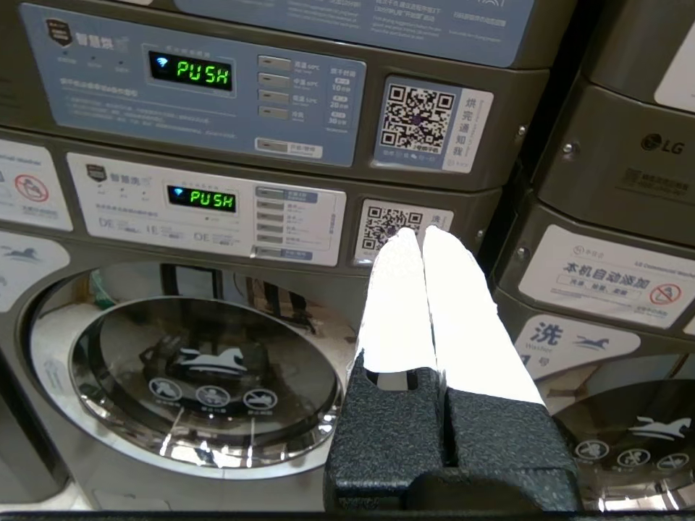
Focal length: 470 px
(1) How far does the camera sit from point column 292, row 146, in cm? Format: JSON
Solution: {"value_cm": 45.9}
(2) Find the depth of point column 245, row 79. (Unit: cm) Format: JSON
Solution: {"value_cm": 41.9}
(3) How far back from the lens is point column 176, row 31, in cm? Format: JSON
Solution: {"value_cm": 39.7}
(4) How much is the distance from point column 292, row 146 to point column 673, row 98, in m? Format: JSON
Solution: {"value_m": 0.345}
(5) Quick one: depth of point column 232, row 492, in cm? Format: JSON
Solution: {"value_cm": 96.5}
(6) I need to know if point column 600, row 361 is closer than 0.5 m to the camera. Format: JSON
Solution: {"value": false}
